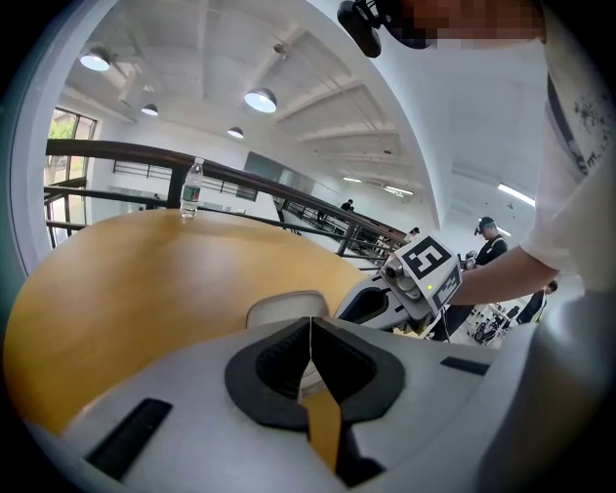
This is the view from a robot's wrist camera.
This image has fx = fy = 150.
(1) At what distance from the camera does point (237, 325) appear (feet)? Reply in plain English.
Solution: The estimated depth of point (237, 325) from the camera is 0.7 ft.
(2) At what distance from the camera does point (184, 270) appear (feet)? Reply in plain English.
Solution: The estimated depth of point (184, 270) from the camera is 0.8 ft.
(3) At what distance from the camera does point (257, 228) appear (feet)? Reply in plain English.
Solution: The estimated depth of point (257, 228) from the camera is 2.1 ft.
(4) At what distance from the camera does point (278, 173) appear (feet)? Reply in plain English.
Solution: The estimated depth of point (278, 173) from the camera is 18.9 ft.
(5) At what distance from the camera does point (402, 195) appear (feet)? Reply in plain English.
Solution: The estimated depth of point (402, 195) from the camera is 17.3 ft.
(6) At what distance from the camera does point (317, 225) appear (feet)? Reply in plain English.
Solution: The estimated depth of point (317, 225) from the camera is 17.5 ft.
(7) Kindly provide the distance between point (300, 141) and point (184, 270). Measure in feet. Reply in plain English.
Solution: The actual distance between point (300, 141) and point (184, 270) is close to 22.2 ft.
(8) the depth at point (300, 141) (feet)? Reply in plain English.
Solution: From where the picture was taken, point (300, 141) is about 17.6 ft away.
